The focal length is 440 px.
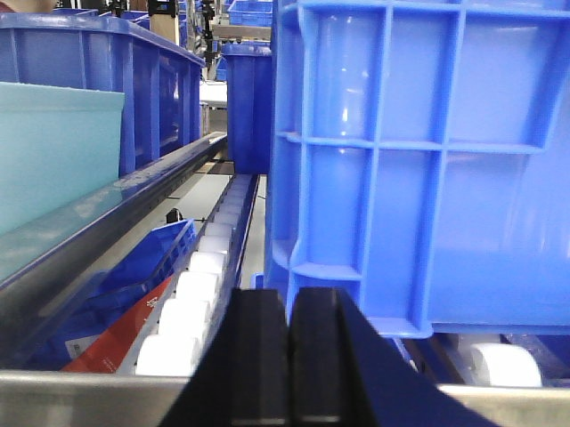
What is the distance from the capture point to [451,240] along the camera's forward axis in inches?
8.25

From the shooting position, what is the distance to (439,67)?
18.5 cm

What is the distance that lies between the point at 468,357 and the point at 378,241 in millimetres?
103

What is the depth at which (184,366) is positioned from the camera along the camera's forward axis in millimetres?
218

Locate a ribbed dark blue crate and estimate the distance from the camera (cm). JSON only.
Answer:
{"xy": [419, 170], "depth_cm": 19.7}

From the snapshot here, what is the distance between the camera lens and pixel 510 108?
0.191 metres

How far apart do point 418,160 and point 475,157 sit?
26 millimetres

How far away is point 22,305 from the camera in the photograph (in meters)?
0.236

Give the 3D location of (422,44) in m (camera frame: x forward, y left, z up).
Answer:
(0.182, -0.058, 0.064)

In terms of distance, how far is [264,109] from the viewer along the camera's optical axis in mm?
636

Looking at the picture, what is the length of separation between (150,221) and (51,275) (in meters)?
0.194

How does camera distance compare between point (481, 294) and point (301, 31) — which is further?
point (481, 294)

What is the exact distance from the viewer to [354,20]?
17.9 cm

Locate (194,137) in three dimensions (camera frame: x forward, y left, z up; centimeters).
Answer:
(81.7, 15.9, 11.7)

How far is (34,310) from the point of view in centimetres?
24.5

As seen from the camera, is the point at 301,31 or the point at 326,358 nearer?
the point at 326,358

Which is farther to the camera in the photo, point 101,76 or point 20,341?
point 101,76

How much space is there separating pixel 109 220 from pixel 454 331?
0.835ft
